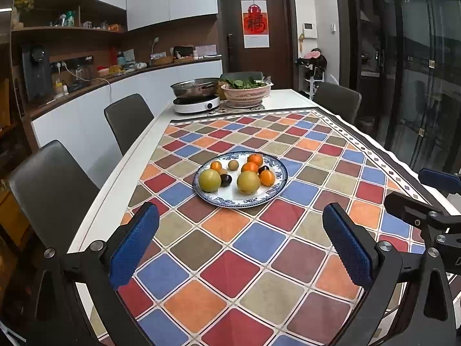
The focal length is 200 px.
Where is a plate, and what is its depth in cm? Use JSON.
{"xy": [227, 197], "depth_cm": 41.1}
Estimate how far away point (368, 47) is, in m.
2.106
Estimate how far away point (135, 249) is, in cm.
7.8
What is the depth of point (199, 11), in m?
1.673
